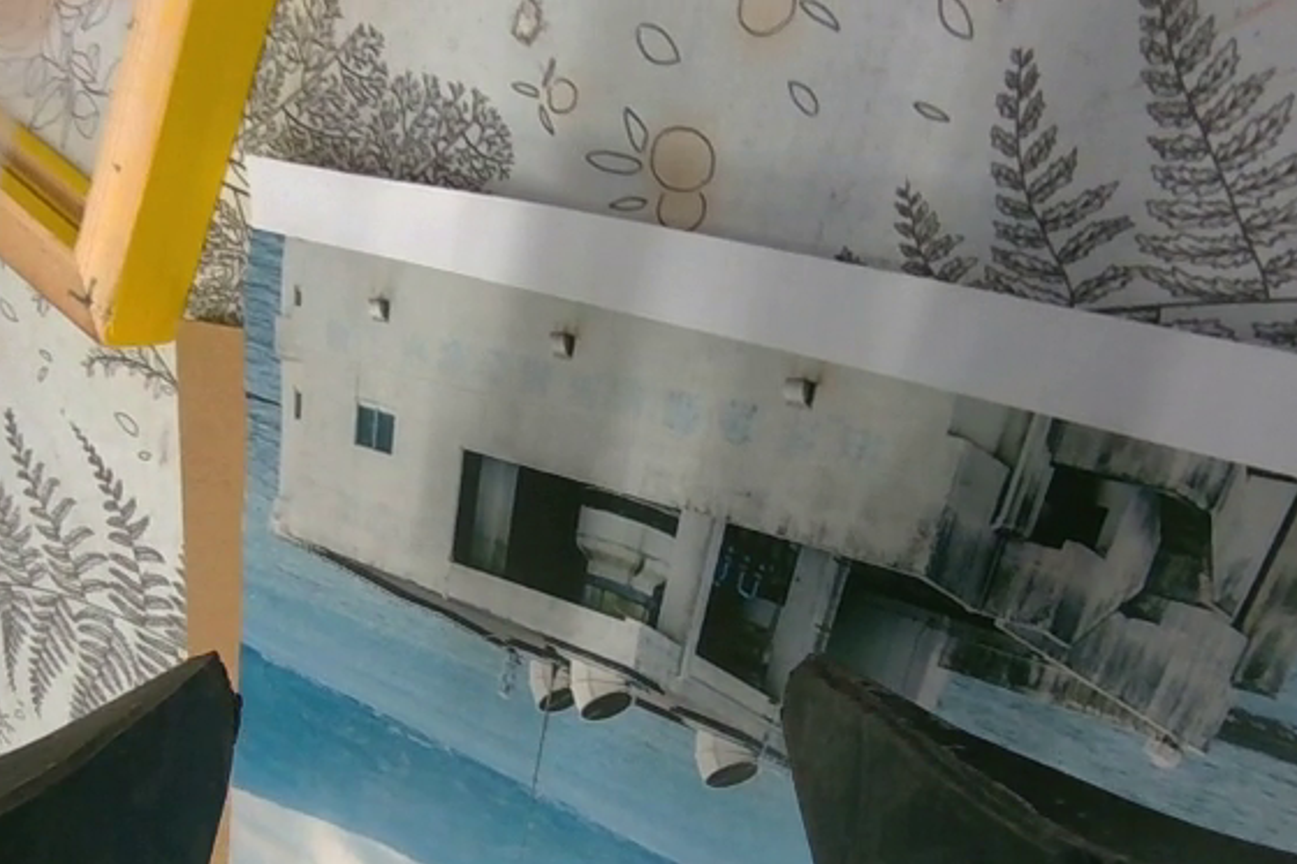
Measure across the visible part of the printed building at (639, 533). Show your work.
Real size ≈ 17.2 cm
Edge pixels: (283, 449), (1279, 684)
Apparent size = √((1279 - 283)² + (684 - 449)²) = 1023 px
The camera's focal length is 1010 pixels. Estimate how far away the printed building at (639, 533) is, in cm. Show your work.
Depth = focal length · real size / apparent size = 1010 · 17.2 / 1023 = 17.0 cm
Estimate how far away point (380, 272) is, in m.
0.18
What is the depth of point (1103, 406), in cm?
12.9
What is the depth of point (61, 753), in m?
0.10
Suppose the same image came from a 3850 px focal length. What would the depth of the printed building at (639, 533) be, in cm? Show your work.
Depth = focal length · real size / apparent size = 3850 · 17.2 / 1023 = 64.7 cm
